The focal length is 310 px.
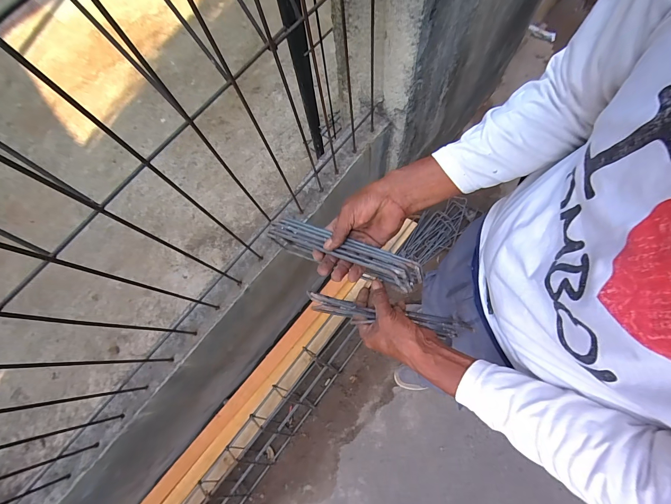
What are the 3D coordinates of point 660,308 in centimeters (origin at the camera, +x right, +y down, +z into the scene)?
(20.8, 3.6, 19.8)

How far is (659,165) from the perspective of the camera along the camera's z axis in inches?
7.92

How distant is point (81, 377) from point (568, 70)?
193.1 cm

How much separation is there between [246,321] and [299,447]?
0.71 metres

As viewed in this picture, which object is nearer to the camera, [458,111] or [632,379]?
[632,379]

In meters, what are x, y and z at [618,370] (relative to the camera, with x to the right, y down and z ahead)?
(0.217, 0.091, 0.237)

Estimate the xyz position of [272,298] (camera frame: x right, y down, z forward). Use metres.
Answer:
(-0.200, 0.149, 0.984)

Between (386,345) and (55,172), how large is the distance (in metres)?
2.15

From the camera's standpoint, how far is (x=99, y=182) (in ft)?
5.70

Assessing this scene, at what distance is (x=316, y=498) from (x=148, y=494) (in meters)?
0.61

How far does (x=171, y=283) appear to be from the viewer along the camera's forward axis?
60.39 inches

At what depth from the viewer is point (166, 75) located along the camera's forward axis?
1801mm

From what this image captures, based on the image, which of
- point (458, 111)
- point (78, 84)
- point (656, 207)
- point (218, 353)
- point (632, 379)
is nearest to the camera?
point (656, 207)

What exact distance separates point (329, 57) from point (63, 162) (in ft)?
5.34

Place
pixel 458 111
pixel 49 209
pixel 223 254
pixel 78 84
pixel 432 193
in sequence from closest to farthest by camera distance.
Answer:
1. pixel 432 193
2. pixel 458 111
3. pixel 223 254
4. pixel 49 209
5. pixel 78 84

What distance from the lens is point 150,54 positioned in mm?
1893

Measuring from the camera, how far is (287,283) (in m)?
1.01

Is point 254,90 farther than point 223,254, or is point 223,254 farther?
point 254,90

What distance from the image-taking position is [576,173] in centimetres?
28.1

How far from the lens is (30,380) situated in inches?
55.17

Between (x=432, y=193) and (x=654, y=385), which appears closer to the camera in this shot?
(x=654, y=385)

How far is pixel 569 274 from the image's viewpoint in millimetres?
280

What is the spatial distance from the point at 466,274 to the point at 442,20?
1.687 ft
